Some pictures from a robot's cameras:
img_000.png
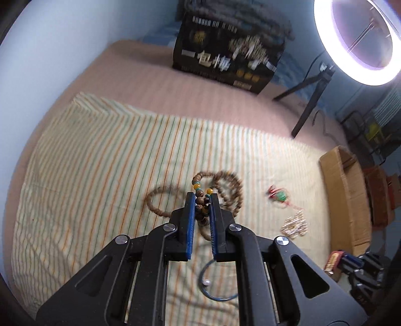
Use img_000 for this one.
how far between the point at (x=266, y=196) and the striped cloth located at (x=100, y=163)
roughly 24.3 cm
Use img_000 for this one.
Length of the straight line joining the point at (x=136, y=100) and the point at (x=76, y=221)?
I get 21.3 cm.
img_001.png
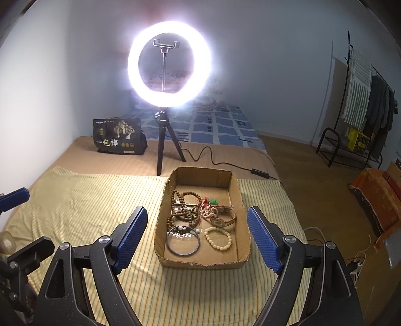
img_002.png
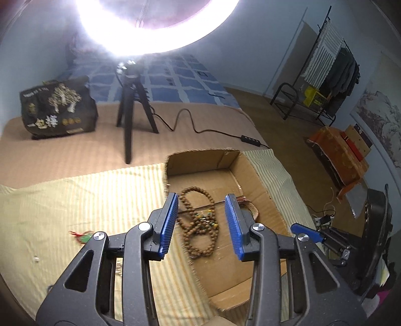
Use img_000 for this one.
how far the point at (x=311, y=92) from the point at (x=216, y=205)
They're about 85.2 cm apart.
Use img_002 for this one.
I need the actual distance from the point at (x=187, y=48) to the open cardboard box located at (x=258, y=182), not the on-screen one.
Around 147.0 cm.
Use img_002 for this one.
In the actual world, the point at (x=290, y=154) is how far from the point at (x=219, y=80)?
Estimated: 109.6 cm.
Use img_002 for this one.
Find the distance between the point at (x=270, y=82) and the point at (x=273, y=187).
They're about 189.5 cm apart.
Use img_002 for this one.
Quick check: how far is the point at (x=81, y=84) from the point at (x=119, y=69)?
Straight line: 11.3 cm.
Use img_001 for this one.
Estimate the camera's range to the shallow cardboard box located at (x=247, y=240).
I'd say 25.9 cm.
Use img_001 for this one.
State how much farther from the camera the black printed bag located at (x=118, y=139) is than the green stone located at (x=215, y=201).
By about 15.7 cm.
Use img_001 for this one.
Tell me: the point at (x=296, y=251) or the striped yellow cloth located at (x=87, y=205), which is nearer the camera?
The nearer one is the point at (x=296, y=251).
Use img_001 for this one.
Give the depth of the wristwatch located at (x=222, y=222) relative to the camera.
Close to 32.0 cm.
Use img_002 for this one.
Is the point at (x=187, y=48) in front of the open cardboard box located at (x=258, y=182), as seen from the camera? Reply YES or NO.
NO.
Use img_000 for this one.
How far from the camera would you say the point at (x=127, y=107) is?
It's roughly 22.6 cm from the lens.
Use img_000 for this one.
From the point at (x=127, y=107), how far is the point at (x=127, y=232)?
They're about 19.1 cm apart.
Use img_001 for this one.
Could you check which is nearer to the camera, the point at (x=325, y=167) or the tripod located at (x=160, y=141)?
The tripod located at (x=160, y=141).
